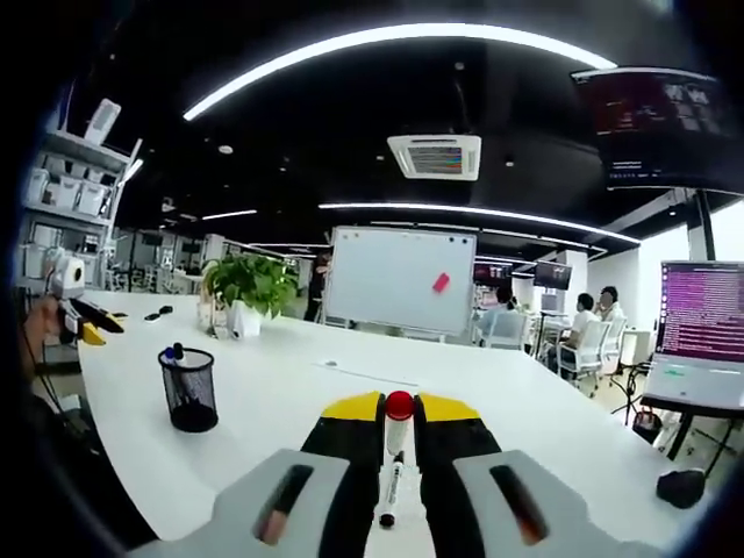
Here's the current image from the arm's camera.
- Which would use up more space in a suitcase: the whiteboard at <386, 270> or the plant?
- The whiteboard.
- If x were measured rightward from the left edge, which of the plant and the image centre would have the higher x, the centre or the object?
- The centre.
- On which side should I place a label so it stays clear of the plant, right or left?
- Right.
